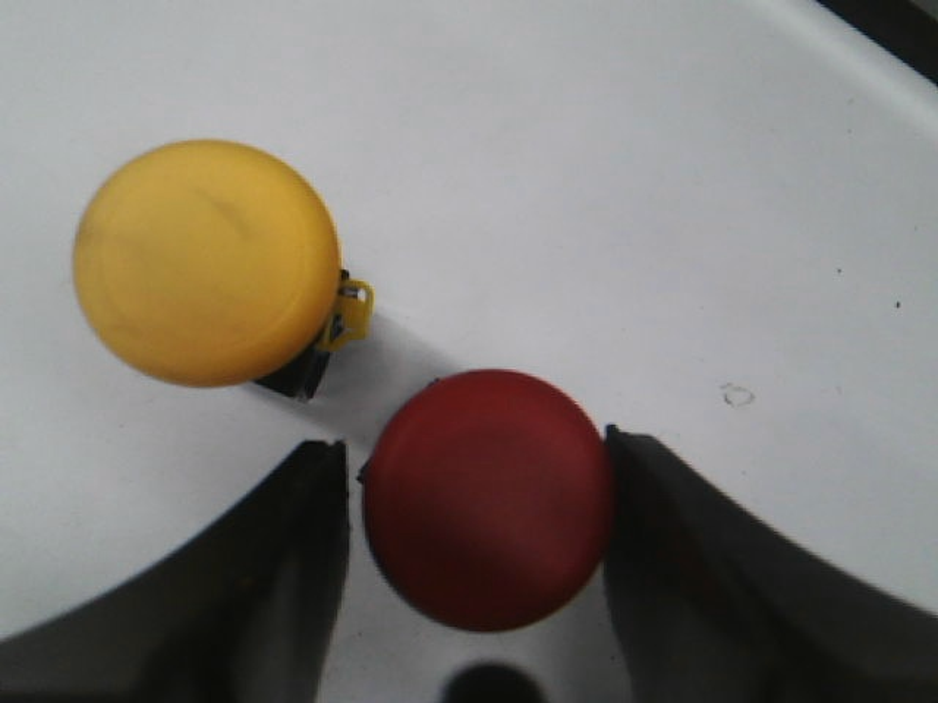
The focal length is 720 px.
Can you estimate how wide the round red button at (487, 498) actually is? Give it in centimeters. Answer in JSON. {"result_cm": 3.8}
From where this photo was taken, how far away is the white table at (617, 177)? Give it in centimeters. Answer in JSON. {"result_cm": 20.1}
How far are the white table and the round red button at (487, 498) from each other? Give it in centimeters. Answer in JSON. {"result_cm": 12.2}
